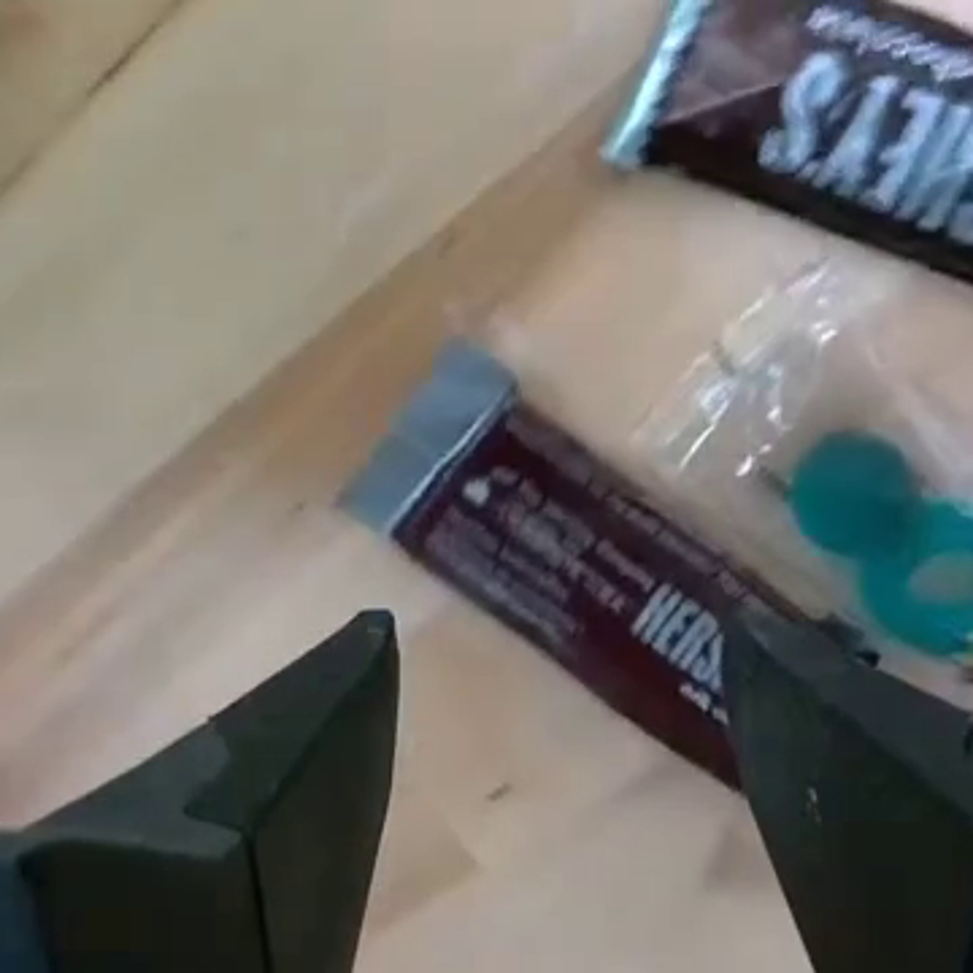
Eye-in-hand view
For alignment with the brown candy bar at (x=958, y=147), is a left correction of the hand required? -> no
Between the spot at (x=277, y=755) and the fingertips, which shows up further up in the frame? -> the fingertips
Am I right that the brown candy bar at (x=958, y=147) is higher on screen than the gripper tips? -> yes
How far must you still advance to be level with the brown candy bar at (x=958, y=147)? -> 2 centimetres
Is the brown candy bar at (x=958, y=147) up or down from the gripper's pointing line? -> up
